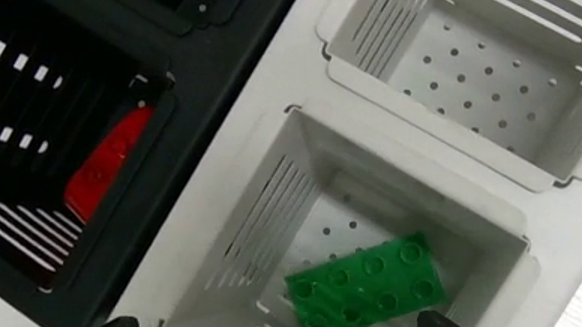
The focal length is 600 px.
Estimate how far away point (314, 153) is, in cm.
21.2
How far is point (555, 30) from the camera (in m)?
0.237
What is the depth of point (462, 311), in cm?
19.0
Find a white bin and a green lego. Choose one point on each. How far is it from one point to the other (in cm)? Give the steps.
White bin: pixel (500, 14), depth ~ 24.8 cm
Green lego: pixel (387, 282), depth ~ 25.5 cm
Gap across the image ~ 12.2 cm
Depth gap = 25.5 - 24.8 = 0.7 cm
Distance = sqrt(gap across the image**2 + depth gap**2) = sqrt(12.2**2 + 0.7**2) = 12.2 cm
